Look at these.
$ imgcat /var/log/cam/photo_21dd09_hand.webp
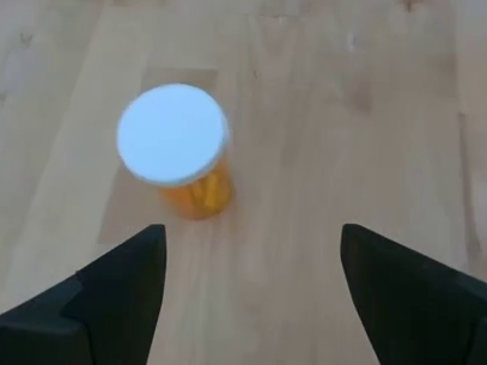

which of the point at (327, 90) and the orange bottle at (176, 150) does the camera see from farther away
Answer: point at (327, 90)
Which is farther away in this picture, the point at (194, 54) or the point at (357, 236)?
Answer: point at (194, 54)
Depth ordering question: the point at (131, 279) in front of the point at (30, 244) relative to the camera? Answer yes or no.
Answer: yes
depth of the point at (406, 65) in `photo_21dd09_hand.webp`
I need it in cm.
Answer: 23.3
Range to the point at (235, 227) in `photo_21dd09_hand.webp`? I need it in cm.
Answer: 20.4
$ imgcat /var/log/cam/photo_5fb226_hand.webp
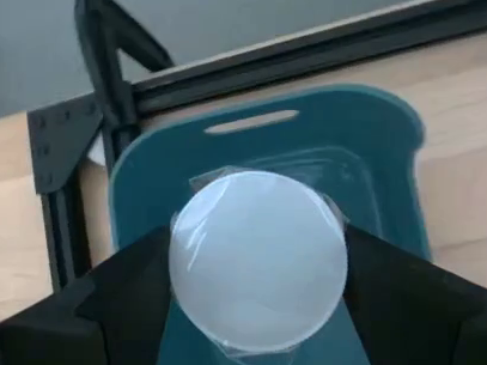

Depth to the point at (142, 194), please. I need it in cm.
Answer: 20.2
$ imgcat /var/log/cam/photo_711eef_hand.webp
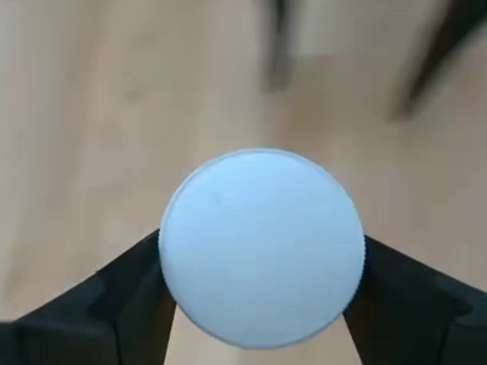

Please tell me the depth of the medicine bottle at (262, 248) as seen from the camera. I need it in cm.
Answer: 8.5
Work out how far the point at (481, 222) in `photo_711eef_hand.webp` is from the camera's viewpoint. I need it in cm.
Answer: 24.5
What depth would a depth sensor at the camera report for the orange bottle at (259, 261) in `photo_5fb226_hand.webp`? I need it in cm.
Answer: 9.8
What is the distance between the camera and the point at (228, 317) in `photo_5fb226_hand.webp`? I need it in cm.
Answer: 9.7
